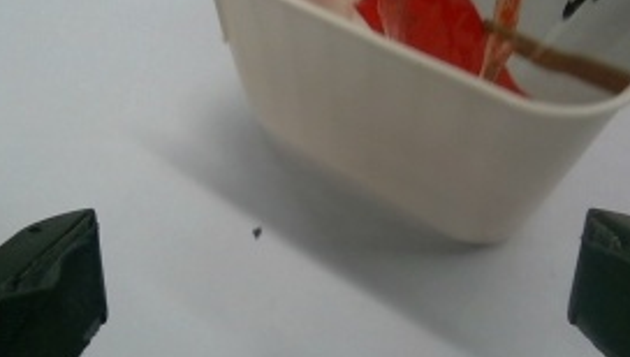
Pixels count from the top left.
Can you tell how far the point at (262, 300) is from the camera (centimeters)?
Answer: 19.2 centimeters
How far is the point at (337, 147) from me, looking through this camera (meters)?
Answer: 0.198 meters
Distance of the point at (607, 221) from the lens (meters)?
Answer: 0.083 meters
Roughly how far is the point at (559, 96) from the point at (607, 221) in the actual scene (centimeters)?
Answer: 7.0 centimeters
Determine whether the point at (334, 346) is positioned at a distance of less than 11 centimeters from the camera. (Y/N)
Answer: N
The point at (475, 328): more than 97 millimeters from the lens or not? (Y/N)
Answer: Y
